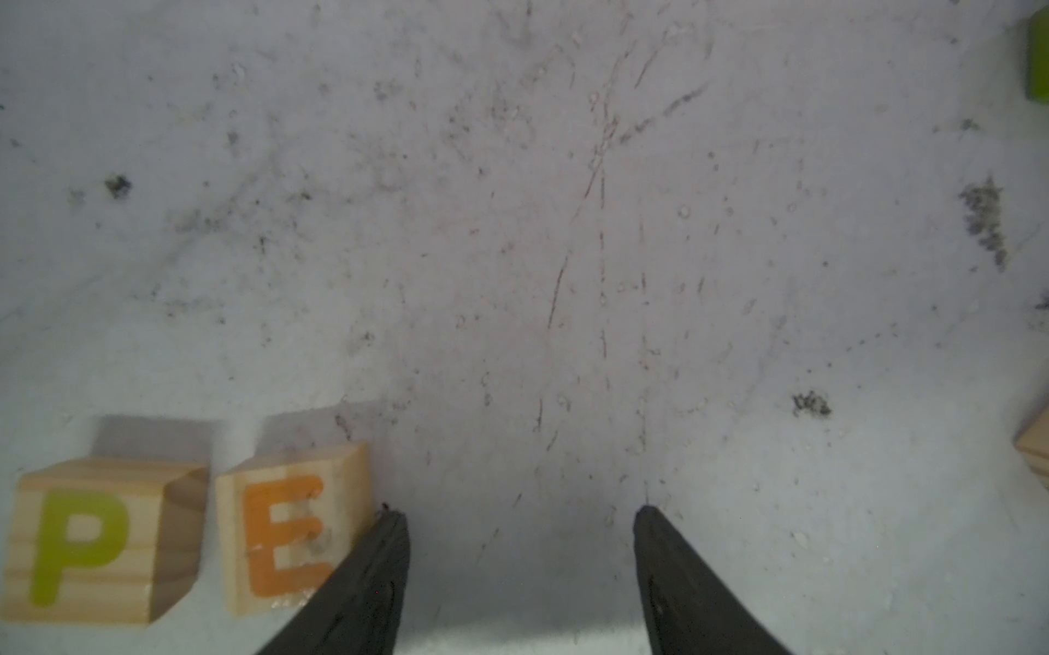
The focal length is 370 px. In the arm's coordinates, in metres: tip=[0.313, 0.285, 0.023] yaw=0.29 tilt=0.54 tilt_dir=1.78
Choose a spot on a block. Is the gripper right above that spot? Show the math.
Block: pixel (107, 519)
Where the gripper would land: (519, 518)
Offset right in the picture ≈ -0.091 m
Offset up in the picture ≈ 0.007 m
Picture right, in the arm's axes = (cos(yaw), sin(yaw)) = (cos(0.29), sin(0.29)) = (0.958, 0.286)
Picture up, in the arm's axes = (-sin(yaw), cos(yaw)) = (-0.286, 0.958)
Move = offset right · picture right + offset up · picture up = -0.091 · (0.958, 0.286) + 0.007 · (-0.286, 0.958) = (-0.089, -0.019) m
New position = tip + move = (0.313, 0.285) + (-0.089, -0.019) = (0.224, 0.266) m
Length of the move = √((-0.089)² + (-0.019)²) = 0.091 m
Lined up (within 0.02 m)? 0.091 ≥ 0.02, so no
